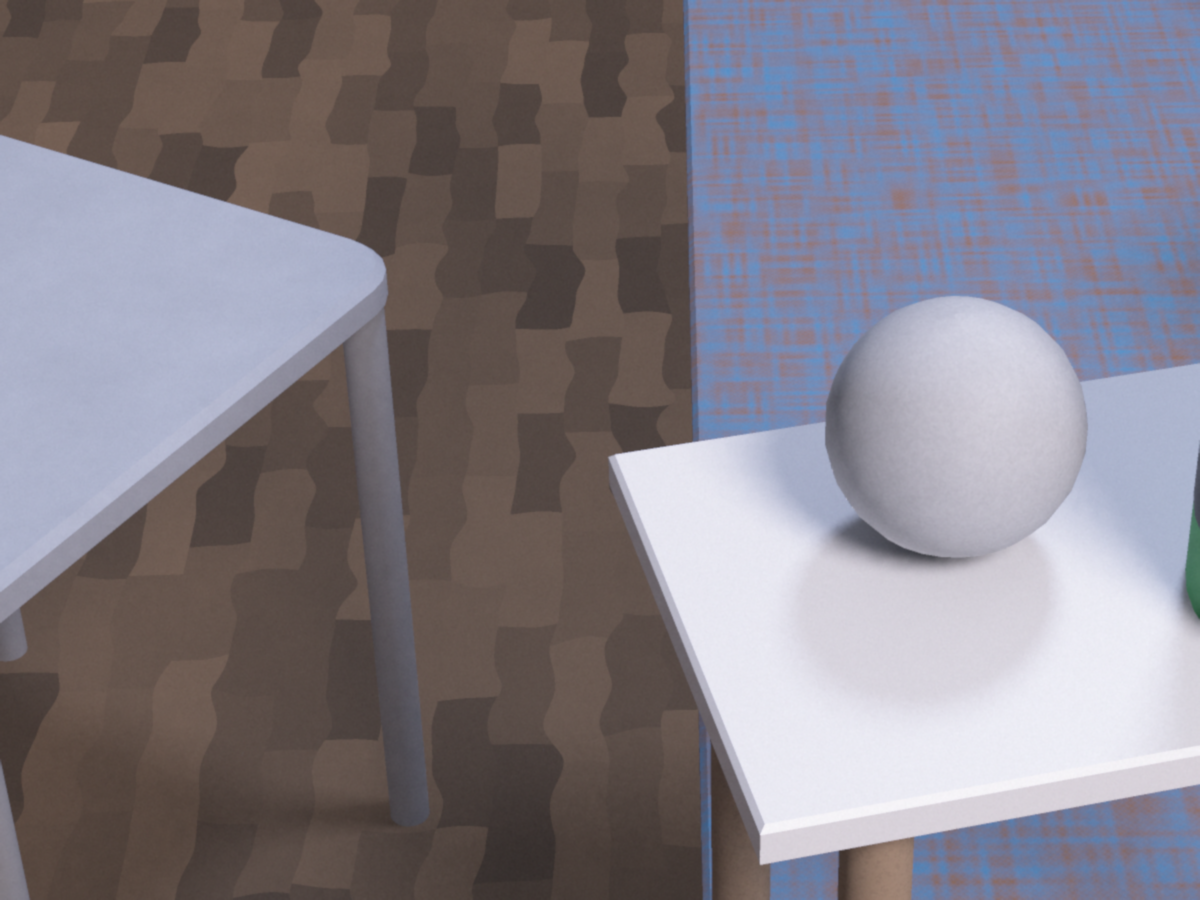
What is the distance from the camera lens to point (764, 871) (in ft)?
1.720

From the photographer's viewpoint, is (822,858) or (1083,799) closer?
(1083,799)

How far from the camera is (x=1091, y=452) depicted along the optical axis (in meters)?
0.473

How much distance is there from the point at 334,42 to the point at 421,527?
904 millimetres

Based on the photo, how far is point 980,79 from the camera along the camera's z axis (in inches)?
43.34

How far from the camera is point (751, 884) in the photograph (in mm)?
524

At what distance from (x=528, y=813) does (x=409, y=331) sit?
2.162 feet

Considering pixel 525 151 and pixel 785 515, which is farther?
pixel 525 151

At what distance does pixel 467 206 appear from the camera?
2656 mm

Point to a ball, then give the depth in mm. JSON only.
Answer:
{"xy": [956, 427], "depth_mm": 422}

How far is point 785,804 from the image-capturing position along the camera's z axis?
0.402 meters

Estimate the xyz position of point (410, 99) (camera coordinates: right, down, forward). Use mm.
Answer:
(-199, -369, 2844)

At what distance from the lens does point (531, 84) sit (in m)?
2.863

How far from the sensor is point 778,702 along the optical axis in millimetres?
421

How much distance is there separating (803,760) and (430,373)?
201.6 cm

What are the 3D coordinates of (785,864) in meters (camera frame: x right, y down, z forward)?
(0.050, 0.112, 0.732)

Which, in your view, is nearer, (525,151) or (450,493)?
(450,493)

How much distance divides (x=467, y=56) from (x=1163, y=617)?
8.326 ft
